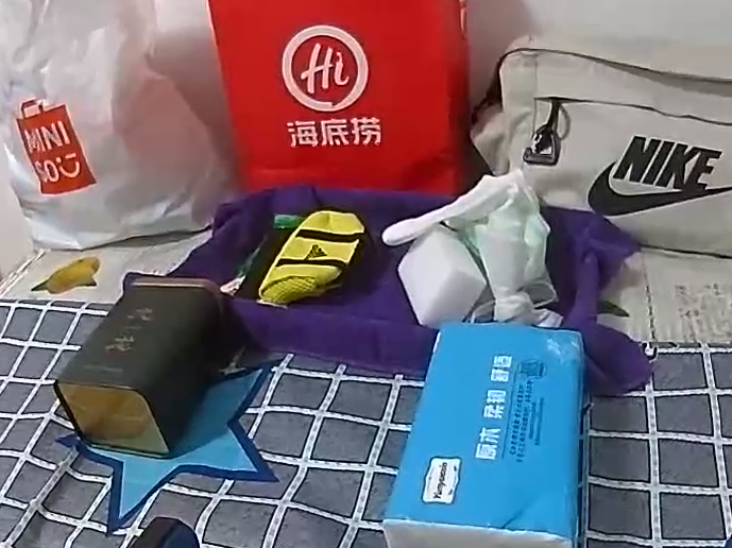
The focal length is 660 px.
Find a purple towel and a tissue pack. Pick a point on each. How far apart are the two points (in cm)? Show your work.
Purple towel: at (362, 322), depth: about 44.2 cm
Tissue pack: at (480, 513), depth: about 29.0 cm
Gap in the image plane: about 11.9 cm
Depth gap = 44.2 - 29.0 = 15.2 cm
Straight-line distance = sqrt(gap in the image plane^2 + depth gap^2) = sqrt(11.9^2 + 15.2^2) = 19.3 cm
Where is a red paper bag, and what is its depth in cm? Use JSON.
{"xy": [339, 38], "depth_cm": 54.5}
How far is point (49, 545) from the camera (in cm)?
33.2
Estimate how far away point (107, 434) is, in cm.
39.6
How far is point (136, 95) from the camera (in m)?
0.539
